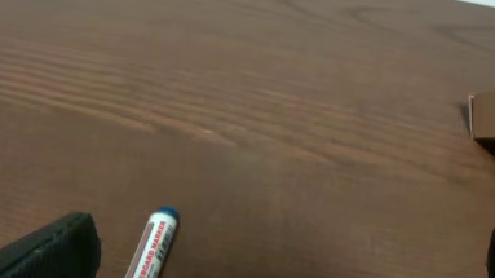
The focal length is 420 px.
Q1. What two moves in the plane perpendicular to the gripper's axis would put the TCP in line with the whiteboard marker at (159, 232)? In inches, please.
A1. left by 2.9 inches / down by 4.0 inches

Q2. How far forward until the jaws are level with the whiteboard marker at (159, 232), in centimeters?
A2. roughly 10.3 centimeters

